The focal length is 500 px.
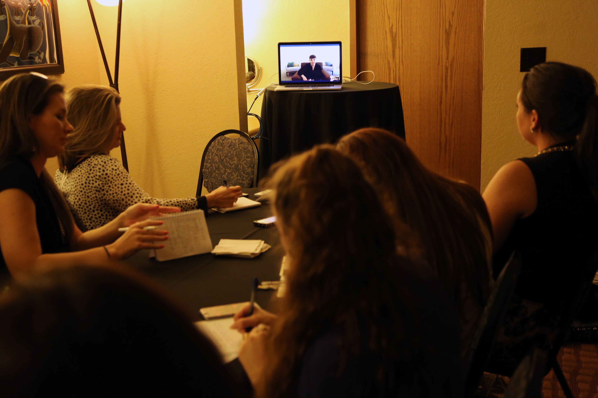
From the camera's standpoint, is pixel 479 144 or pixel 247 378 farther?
pixel 479 144

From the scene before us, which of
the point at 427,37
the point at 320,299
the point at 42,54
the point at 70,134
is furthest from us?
the point at 427,37

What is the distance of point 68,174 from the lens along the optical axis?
6.84 ft

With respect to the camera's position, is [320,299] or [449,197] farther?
[449,197]

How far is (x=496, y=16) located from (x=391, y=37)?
114 cm

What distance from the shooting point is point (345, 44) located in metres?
4.77

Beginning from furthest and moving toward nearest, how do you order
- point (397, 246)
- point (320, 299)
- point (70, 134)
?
point (70, 134), point (397, 246), point (320, 299)

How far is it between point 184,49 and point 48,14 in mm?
958

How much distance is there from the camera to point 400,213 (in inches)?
46.0

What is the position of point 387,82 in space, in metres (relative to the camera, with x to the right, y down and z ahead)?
(0.79, -1.05, 4.45)

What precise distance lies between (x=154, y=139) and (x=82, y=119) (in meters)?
2.02

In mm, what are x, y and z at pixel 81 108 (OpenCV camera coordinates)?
(-908, -377, 2074)

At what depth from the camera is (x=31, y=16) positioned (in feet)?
11.1

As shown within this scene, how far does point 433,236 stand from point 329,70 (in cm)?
273

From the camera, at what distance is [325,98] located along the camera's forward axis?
344cm

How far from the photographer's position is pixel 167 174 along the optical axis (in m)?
4.10

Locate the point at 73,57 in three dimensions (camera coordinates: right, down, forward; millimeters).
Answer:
(-1742, -1090, 3840)

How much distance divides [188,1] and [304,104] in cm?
120

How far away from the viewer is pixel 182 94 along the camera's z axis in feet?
12.8

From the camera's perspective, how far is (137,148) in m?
4.13

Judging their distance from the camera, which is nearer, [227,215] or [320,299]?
[320,299]

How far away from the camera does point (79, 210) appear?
2.07 m

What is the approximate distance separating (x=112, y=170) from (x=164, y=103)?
6.81ft
